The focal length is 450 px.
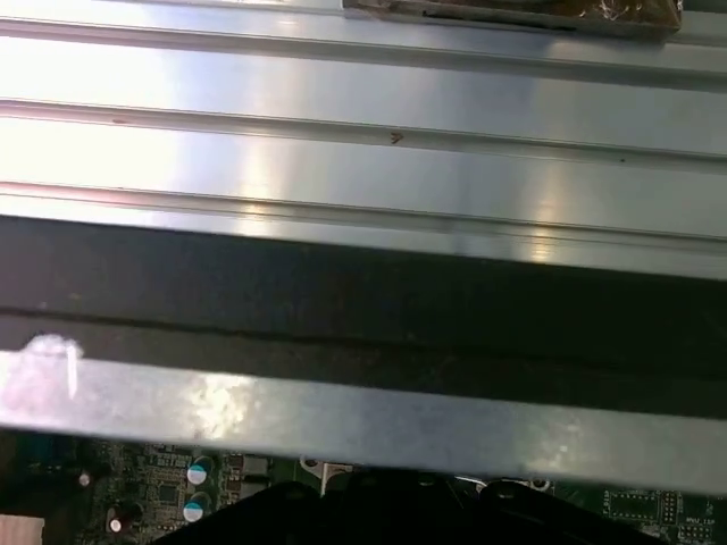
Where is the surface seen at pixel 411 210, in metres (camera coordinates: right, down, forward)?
(0.024, -0.033, 0.220)

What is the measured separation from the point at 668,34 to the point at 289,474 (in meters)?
0.27

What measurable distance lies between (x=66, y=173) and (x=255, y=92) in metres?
0.10

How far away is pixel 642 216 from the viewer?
0.22 m

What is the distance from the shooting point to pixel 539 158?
221 millimetres

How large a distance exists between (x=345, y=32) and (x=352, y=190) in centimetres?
7.9

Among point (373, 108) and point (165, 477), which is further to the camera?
point (373, 108)

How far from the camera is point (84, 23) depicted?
0.22 metres

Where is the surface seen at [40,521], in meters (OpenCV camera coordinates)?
(-0.116, 0.088, 0.160)

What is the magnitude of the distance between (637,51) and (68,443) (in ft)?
1.05

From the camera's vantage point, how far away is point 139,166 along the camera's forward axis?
0.22 m

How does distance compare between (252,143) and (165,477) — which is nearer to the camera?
(165,477)

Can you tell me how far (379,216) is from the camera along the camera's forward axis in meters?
0.22

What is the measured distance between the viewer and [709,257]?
0.22 meters

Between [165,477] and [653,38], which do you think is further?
[653,38]

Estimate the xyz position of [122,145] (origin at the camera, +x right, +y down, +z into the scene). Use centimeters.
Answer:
(-12.0, -6.6, 22.1)

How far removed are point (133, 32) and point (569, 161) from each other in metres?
0.23

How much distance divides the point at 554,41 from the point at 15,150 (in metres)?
0.27

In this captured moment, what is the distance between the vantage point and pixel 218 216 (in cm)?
22.2

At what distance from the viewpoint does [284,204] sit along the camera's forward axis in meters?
0.22

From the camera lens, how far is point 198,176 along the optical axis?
0.22 m
